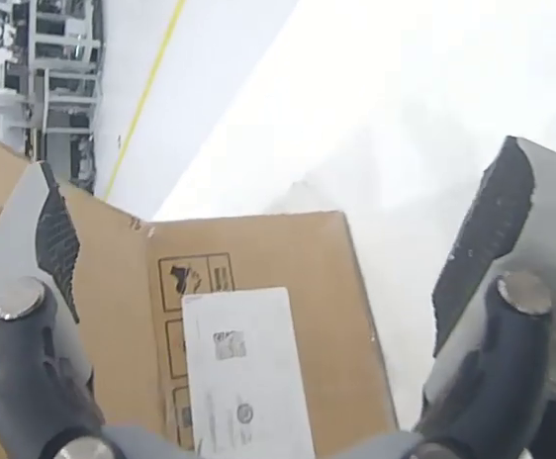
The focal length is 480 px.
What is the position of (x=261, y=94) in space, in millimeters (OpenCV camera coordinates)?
(-20, -137, 476)

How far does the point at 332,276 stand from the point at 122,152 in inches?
158.61

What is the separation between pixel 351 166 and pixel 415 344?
13.1 centimetres

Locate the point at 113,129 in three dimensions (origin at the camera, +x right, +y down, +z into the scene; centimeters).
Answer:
(-158.4, -93.0, 440.2)

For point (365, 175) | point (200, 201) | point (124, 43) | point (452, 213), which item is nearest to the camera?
point (452, 213)

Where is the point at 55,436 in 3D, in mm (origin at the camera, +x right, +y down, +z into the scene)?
(-30, 28, 67)

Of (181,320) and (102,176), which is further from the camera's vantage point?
(102,176)

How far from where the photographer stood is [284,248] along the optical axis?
0.342 metres

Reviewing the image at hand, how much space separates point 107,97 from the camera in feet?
15.077

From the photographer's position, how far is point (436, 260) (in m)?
0.292

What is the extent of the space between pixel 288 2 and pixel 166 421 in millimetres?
1565

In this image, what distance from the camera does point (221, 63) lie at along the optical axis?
2.136 m

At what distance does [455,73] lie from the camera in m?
0.262

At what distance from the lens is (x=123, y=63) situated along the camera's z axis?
390.7 centimetres

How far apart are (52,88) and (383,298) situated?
215.41 inches

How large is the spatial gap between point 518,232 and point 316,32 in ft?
1.107

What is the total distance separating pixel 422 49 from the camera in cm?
28.0

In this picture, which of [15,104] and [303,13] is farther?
[15,104]

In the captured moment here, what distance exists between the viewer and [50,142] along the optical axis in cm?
527.2

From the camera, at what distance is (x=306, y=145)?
41.1cm

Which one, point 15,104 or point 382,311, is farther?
point 15,104

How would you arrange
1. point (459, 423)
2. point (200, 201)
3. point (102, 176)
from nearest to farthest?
point (459, 423) < point (200, 201) < point (102, 176)

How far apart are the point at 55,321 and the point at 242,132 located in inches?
17.90
